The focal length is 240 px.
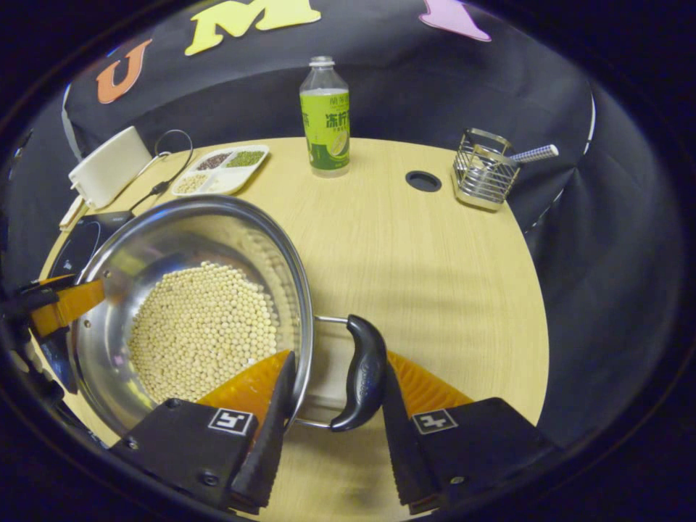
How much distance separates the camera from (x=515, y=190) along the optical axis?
0.561 meters

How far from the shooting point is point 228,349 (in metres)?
0.175

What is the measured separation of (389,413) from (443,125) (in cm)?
62.3

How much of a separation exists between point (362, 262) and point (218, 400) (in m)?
0.198

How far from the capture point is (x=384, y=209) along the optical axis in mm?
293

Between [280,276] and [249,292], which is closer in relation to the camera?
[280,276]

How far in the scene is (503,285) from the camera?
0.226 m

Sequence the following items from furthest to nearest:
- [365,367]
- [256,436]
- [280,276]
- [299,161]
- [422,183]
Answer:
[299,161], [422,183], [280,276], [365,367], [256,436]

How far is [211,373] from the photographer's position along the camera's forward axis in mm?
158

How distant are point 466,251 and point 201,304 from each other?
0.303m

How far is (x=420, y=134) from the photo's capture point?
0.483m

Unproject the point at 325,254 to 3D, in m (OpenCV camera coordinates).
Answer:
(-0.025, -0.008, 0.251)

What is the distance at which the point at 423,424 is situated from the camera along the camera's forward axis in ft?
0.201

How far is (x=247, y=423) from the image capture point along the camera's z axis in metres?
0.057

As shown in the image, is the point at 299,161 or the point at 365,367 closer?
the point at 365,367

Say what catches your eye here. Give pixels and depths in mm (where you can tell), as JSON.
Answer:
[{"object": "wire basket", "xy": [481, 172]}, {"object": "green-labelled bottle", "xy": [325, 120], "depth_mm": 246}, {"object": "light wooden table", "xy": [446, 275], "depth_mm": 234}]

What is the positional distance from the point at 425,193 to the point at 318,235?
174 millimetres

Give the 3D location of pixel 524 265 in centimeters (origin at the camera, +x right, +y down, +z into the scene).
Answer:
(23.4, 0.5, 24.3)
